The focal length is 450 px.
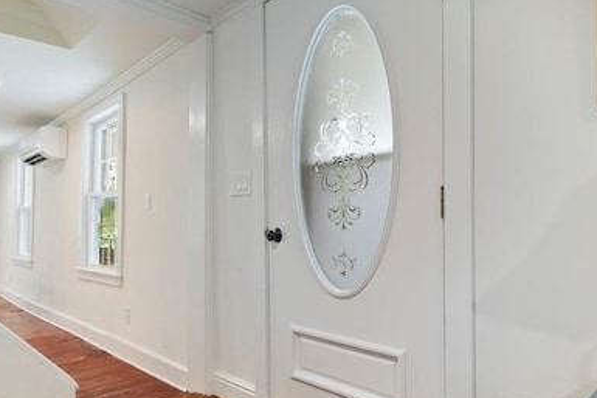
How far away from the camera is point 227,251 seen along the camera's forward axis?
8.48 ft

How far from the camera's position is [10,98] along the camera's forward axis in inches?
164

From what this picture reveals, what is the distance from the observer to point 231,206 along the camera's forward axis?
8.43 feet

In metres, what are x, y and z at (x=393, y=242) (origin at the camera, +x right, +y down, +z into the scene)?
(0.37, 0.18, 1.76)

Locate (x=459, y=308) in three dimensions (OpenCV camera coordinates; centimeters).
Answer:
(55, 38, 154)

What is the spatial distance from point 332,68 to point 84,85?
2.72 metres

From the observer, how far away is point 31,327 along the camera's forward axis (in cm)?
445

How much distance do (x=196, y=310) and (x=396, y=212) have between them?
1494mm

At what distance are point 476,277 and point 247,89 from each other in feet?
5.19

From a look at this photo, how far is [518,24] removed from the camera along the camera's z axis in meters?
1.48

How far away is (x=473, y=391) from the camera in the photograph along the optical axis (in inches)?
58.6

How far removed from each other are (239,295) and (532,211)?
1.59 metres

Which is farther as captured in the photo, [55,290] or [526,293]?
[55,290]

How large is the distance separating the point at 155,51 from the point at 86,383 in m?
2.31

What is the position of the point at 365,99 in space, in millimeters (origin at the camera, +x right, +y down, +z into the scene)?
(276, -411, 1918)

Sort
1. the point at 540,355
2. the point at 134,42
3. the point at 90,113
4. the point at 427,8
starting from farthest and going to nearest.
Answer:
the point at 90,113, the point at 134,42, the point at 427,8, the point at 540,355

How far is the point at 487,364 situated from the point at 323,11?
1.62m

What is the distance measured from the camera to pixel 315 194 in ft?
6.87

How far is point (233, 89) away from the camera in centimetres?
259

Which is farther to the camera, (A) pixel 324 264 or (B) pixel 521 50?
(A) pixel 324 264

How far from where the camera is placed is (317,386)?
200 centimetres

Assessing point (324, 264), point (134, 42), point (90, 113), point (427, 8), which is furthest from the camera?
point (90, 113)

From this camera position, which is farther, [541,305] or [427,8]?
[427,8]
